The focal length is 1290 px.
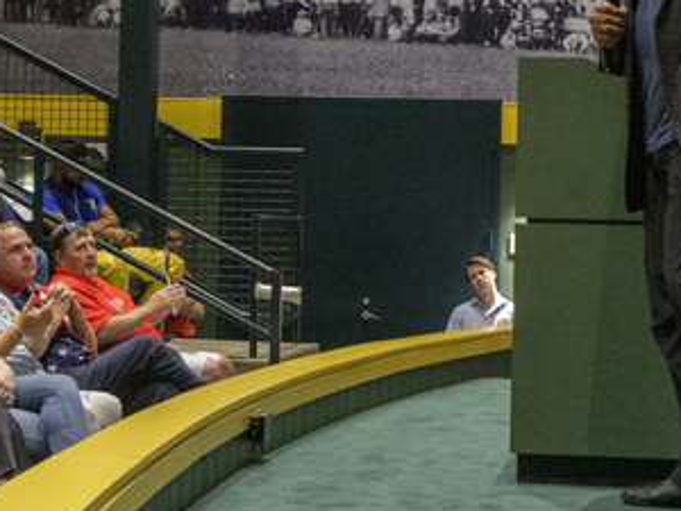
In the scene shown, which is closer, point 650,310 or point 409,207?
point 650,310

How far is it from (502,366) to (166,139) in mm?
3613

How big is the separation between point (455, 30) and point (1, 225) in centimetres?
564

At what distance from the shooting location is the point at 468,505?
2609 millimetres

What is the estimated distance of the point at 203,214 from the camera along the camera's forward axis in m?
8.08

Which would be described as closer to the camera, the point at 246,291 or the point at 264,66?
the point at 246,291

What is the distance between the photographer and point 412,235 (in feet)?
31.3

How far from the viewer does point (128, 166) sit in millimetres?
7582

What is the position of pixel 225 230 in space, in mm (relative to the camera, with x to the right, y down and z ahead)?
(-687, -153, 7768)

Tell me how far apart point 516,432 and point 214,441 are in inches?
25.9

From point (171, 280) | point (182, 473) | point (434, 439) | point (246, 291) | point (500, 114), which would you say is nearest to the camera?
point (182, 473)

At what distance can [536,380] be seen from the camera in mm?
2843

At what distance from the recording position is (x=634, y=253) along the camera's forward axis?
110 inches

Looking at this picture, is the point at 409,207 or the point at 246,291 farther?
the point at 409,207

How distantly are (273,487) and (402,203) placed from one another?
22.4ft

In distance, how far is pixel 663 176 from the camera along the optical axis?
8.25 ft

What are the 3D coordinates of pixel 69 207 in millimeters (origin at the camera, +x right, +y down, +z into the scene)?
(-1353, -241, 6482)

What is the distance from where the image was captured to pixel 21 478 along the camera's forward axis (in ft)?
6.97

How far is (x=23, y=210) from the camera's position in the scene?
639 cm

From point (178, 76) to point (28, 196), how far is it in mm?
3750

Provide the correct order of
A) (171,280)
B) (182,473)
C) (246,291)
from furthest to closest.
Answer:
(246,291) → (171,280) → (182,473)

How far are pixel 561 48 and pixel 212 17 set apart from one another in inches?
105

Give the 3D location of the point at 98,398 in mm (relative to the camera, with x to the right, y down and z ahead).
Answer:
(-747, 440, 4051)
